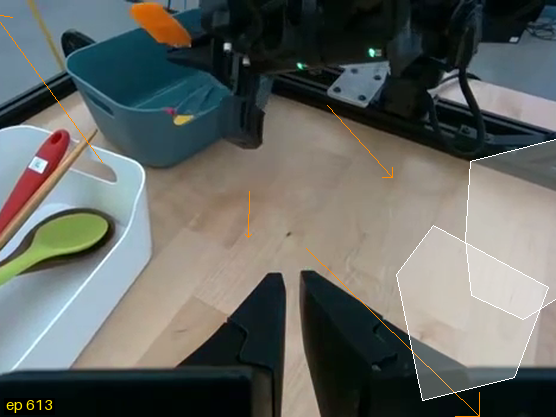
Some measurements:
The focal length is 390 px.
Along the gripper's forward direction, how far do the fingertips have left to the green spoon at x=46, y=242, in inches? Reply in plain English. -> I'd say 6.3 inches.
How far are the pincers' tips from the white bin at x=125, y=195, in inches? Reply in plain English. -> I estimate 8.9 inches.
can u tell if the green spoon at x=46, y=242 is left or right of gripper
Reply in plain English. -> Easy: left.
